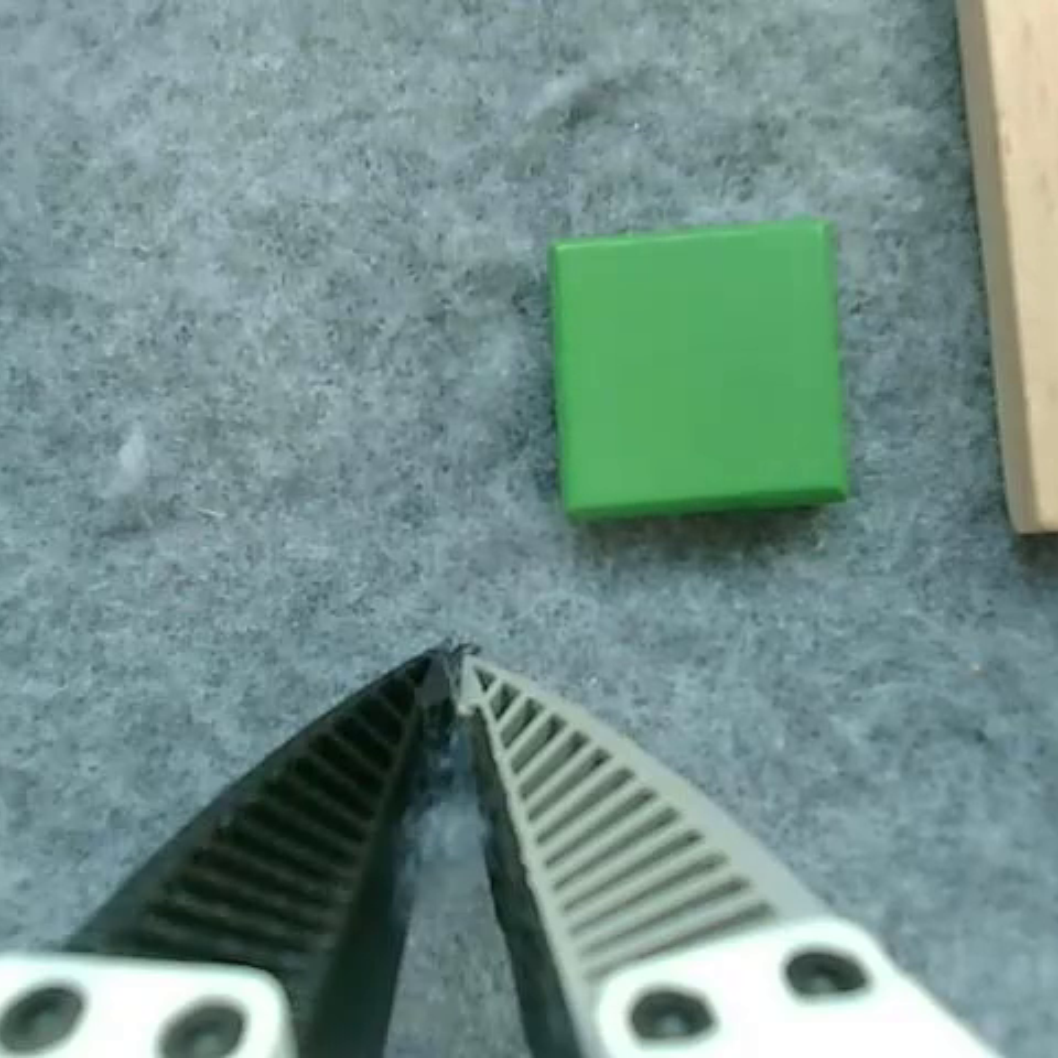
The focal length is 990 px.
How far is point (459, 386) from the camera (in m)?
0.134
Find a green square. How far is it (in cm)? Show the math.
Position in the image: (699, 402)
Edges: (555, 378), (839, 361)
Apparent span = √((839 − 555)² + (378 − 361)²) = 285 px
True span ≈ 3.4 cm
Distance = focal length × true span ÷ apparent span = 990 × 3.4 ÷ 285 = 11.8 cm
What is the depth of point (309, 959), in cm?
8.1
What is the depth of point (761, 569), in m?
0.129
